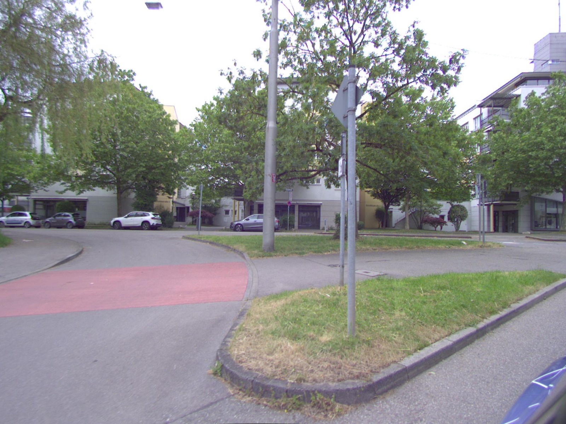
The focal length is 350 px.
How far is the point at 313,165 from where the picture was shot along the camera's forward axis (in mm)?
15213

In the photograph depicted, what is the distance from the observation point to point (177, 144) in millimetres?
31144

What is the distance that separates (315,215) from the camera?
38.8m

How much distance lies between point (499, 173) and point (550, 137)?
6700 millimetres

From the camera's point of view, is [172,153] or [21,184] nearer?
[172,153]

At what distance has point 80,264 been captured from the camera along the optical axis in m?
9.83

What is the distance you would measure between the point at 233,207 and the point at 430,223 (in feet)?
81.4

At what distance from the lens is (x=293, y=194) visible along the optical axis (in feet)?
127

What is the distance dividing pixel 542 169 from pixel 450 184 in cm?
752

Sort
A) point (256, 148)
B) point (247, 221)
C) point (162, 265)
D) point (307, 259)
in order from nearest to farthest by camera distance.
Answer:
1. point (162, 265)
2. point (307, 259)
3. point (256, 148)
4. point (247, 221)

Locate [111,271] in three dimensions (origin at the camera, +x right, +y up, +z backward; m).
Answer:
(-4.28, -1.44, -8.53)

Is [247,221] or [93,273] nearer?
[93,273]

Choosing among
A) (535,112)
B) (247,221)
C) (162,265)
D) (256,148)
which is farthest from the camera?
(535,112)

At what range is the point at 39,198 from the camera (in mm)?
40498

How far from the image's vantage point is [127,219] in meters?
30.2

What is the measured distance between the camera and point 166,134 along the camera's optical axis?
30.7 metres

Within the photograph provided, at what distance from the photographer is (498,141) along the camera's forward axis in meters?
30.4

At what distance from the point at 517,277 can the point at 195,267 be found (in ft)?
23.8

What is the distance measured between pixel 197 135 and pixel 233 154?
5898 millimetres

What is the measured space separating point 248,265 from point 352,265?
9.27 feet

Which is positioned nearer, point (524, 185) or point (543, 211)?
point (524, 185)

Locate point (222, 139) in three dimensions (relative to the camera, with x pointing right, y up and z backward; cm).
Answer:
(-494, 569, -2836)

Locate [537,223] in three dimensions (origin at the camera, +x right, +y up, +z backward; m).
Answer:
(25.52, -1.14, -37.03)
